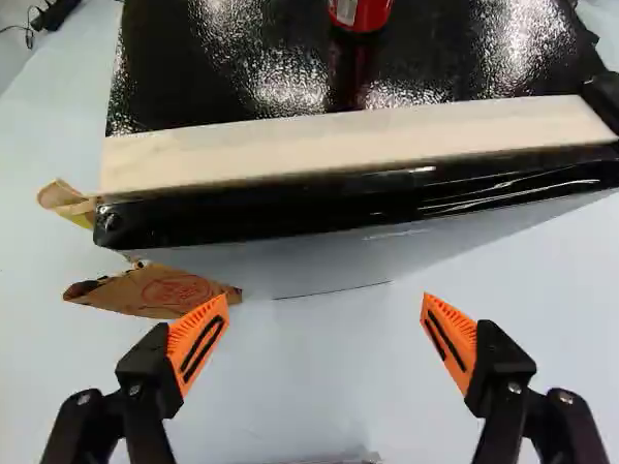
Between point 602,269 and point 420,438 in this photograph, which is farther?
point 602,269

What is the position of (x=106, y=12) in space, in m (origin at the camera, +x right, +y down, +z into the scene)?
(-1.105, -1.197, 1.414)

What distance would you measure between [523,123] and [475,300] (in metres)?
0.937

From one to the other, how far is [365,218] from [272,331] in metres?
0.799

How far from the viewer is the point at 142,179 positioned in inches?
7.30

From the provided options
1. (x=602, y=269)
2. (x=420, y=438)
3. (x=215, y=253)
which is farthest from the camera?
(x=602, y=269)

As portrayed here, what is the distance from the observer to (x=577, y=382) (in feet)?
2.698

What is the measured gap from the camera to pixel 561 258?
3.188ft

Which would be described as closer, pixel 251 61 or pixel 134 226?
pixel 134 226

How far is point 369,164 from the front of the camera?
0.189 m

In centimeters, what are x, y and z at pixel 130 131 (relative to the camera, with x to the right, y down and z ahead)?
(-13.6, -7.6, 19.9)

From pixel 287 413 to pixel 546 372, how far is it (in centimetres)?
97.3

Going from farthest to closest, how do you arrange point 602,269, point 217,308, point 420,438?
point 602,269, point 420,438, point 217,308

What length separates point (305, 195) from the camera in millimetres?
187

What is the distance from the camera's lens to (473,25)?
237mm

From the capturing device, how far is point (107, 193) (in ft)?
0.598

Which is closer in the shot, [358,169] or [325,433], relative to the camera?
[358,169]

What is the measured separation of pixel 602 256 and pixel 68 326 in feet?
7.109

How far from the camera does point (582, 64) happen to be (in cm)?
22.2

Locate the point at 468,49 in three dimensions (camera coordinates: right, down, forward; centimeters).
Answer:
(14.7, -16.9, 22.7)

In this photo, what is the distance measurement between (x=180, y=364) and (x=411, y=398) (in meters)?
0.960

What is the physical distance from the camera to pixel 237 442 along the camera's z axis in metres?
0.772

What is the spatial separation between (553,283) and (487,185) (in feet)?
3.837
